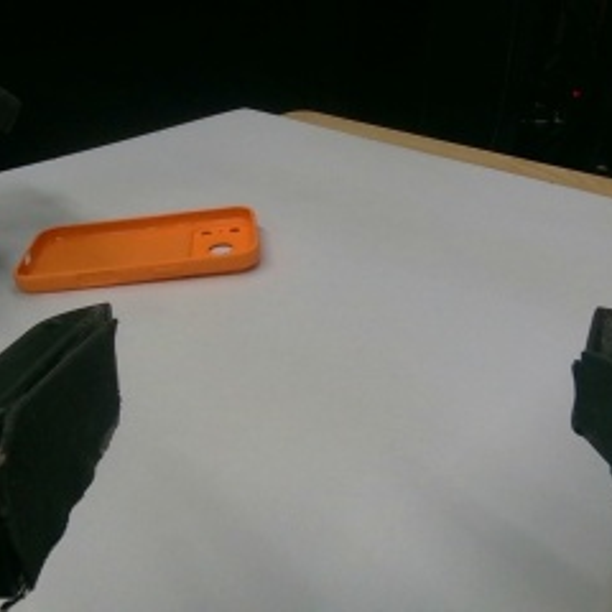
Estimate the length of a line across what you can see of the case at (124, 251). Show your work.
Physical size ≈ 15.7 cm
Edge pixels: (20, 262), (261, 237)
Apparent size = √((261 - 20)² + (262 - 237)²) = 242 px
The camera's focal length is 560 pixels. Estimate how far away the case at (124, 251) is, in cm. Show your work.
Depth = focal length · physical size / apparent size = 560 · 15.7 / 242 = 36.3 cm
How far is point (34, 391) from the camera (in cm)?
6.7
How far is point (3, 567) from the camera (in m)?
0.065
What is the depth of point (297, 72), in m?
1.552
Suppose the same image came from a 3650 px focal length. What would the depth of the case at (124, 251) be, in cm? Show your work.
Depth = focal length · physical size / apparent size = 3650 · 15.7 / 242 = 236.8 cm
